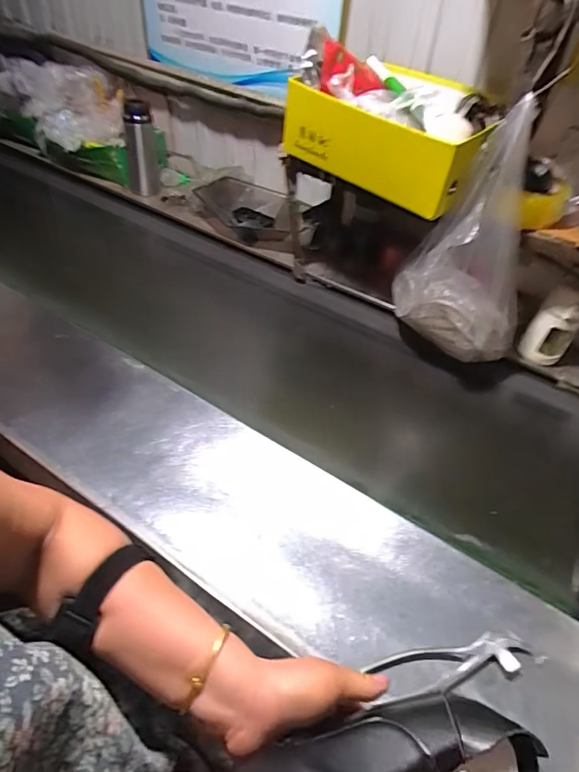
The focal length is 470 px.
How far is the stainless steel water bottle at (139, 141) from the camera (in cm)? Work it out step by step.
Edge pixels: (137, 98), (146, 196)
Actual size ≈ 25.8 cm
Size in pixels = √((146 − 137)² + (196 − 98)²) = 98 px
Distance = focal length × actual size / size in pixels = 470 × 25.8 / 98 = 123.7 cm
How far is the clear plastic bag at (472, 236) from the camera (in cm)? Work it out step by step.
Edge pixels: (523, 96), (497, 360)
Actual size ≈ 43.8 cm
Size in pixels = √((523 − 497)² + (360 − 96)²) = 265 px
Distance = focal length × actual size / size in pixels = 470 × 43.8 / 265 = 77.7 cm
